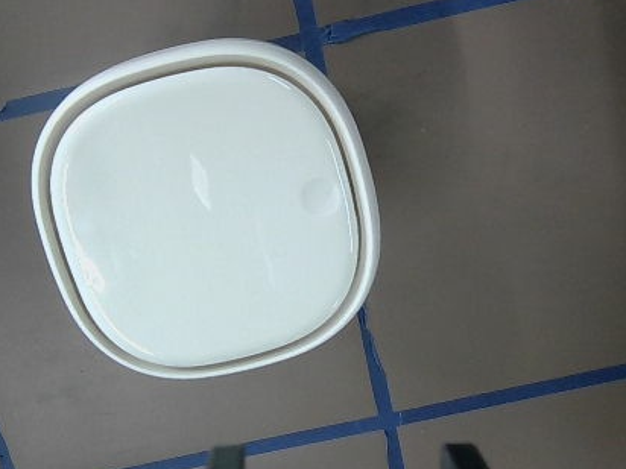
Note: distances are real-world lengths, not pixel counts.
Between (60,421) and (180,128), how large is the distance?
26.3 centimetres

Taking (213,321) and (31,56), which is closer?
(213,321)

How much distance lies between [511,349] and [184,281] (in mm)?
243

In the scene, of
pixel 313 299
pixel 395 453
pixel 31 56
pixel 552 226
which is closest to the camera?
pixel 313 299

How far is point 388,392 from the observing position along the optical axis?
441mm

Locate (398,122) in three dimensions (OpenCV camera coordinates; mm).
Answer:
(48, -63, 397)

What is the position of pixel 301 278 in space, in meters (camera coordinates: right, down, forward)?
(-0.004, 0.017, 0.274)

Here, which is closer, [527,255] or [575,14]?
[575,14]

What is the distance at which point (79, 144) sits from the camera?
256 mm

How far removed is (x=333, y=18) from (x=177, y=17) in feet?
0.28

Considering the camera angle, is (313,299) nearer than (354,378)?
Yes

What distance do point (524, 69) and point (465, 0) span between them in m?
0.05

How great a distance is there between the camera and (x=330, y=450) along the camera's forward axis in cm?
45.1

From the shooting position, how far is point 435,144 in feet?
1.32

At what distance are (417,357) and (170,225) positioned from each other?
0.726 feet

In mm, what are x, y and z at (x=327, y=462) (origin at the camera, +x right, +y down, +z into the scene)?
(9, 146, 453)

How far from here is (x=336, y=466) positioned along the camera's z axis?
45.4 cm

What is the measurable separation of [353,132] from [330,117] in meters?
0.01

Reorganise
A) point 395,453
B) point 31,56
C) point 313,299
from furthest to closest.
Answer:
1. point 395,453
2. point 31,56
3. point 313,299

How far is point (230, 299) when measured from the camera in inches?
10.84

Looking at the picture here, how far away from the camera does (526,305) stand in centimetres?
42.9

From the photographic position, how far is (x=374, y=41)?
38.5 centimetres

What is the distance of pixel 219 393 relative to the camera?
17.21 inches
